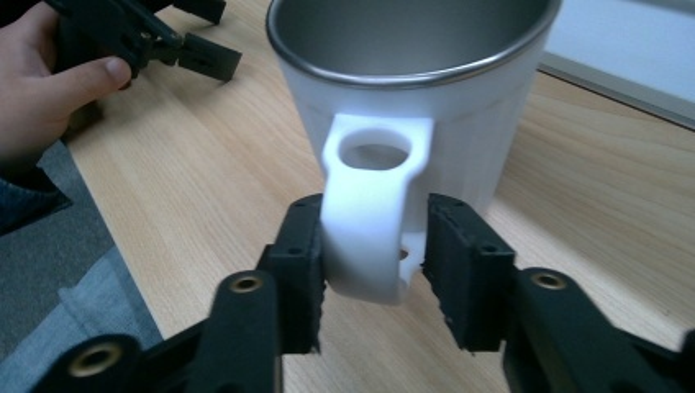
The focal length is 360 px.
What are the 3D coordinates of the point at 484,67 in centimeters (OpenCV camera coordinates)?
(3.3, -3.1, 8.6)

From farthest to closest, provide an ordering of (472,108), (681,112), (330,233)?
1. (681,112)
2. (472,108)
3. (330,233)

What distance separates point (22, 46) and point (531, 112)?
12.75 inches

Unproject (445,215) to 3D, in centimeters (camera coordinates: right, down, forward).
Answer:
(2.4, 0.5, 8.6)

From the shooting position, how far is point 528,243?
0.162 meters

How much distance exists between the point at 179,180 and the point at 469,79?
18.4 cm

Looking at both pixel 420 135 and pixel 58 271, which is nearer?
pixel 420 135

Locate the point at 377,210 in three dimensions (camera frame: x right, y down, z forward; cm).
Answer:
(0.7, 0.3, 7.9)

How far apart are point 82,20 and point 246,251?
18.2 centimetres

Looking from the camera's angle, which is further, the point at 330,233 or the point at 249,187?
the point at 249,187

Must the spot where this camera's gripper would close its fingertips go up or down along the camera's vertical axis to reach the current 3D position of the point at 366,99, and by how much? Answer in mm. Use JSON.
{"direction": "up", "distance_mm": 31}

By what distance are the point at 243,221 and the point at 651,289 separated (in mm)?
188

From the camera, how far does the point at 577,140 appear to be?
189 millimetres

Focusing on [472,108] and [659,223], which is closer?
[472,108]

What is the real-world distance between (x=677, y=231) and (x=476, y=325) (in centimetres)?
14.2

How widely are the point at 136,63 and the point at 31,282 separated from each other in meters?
1.092

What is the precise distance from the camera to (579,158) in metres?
0.183

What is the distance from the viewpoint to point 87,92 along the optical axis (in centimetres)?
23.8

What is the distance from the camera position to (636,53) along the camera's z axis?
20.0 cm

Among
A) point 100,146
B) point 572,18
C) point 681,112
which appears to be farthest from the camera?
point 100,146

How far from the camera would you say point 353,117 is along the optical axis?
93 millimetres

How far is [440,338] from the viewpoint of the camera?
14.5cm

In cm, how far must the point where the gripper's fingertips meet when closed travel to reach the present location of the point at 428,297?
6.3

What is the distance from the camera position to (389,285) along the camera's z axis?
0.083m

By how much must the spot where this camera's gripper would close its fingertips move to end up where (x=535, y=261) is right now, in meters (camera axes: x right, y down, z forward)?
(0.074, 0.022, 0.044)

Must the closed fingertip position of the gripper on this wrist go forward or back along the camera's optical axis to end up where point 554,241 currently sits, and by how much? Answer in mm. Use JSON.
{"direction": "forward", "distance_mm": 48}

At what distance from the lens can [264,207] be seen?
0.647ft
